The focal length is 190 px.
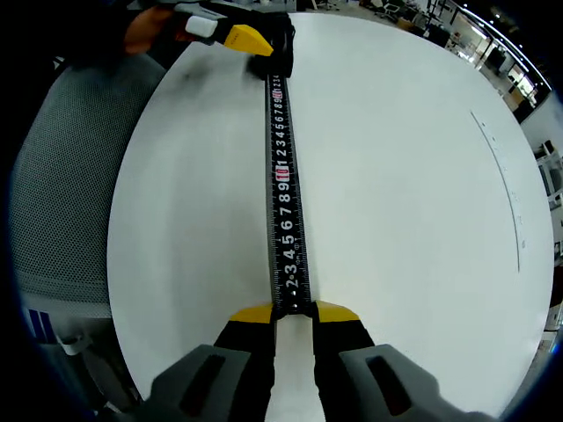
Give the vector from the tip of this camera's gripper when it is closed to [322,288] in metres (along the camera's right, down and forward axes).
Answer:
(0.021, -0.009, 0.002)

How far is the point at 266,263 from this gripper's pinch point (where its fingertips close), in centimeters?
3.4

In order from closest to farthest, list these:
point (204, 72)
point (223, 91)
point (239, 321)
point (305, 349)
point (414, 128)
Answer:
point (239, 321) → point (305, 349) → point (414, 128) → point (223, 91) → point (204, 72)

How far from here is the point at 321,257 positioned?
133 mm

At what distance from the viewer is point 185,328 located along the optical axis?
12.0cm

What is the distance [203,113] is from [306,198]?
15.5cm

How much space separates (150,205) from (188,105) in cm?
13.4

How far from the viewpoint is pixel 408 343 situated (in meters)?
0.11

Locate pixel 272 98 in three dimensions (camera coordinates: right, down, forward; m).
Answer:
(-0.016, -0.118, 0.161)

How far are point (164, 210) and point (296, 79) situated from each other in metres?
0.21

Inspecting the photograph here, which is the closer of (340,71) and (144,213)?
(144,213)

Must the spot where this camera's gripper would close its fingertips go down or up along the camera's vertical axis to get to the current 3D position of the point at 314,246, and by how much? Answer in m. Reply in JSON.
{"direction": "up", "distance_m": 0.039}

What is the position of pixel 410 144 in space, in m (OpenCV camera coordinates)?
(0.129, -0.075, 0.155)

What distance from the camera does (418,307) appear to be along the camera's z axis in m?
0.12

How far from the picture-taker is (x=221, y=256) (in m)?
0.14

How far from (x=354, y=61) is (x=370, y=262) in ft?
0.91

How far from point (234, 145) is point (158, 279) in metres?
0.14

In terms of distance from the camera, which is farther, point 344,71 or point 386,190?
point 344,71

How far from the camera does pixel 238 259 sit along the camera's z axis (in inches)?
5.29

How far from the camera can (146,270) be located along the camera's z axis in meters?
0.13

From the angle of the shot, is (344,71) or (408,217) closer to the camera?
(408,217)

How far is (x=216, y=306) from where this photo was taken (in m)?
0.12

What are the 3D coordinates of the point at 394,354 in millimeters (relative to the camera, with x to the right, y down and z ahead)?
(40, 53, 47)

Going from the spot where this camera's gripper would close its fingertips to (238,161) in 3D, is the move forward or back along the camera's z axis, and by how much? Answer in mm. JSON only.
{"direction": "forward", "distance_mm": 30}

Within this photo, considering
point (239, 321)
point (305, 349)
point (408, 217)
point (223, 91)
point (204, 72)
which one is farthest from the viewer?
point (204, 72)

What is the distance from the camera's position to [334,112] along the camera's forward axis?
0.546 ft

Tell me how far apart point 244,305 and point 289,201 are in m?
0.08
